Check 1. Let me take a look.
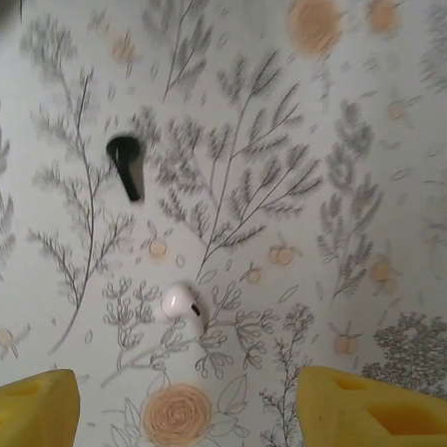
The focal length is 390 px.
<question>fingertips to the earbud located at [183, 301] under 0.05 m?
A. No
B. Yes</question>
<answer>A</answer>
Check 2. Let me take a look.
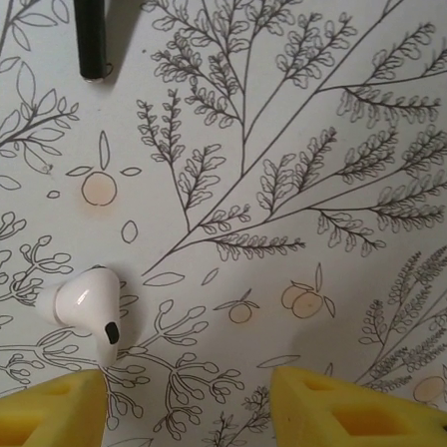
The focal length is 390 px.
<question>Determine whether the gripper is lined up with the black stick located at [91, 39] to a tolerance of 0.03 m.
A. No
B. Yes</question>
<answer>A</answer>
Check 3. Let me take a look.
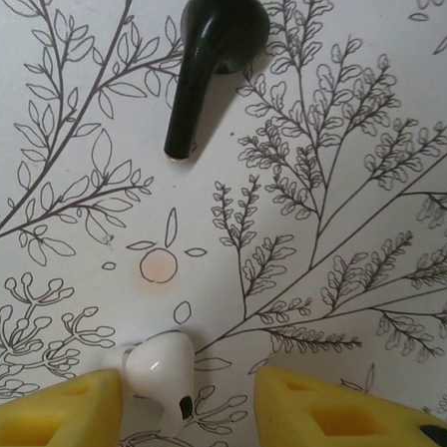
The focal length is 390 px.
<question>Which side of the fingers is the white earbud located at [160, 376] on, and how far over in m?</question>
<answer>left by 0.006 m</answer>
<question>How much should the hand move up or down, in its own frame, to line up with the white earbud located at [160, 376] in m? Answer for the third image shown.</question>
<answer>up by 0.004 m</answer>
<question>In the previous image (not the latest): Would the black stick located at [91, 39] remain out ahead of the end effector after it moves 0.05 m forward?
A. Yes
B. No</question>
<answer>B</answer>
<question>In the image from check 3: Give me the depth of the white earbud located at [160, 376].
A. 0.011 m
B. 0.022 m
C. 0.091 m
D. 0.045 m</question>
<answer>C</answer>
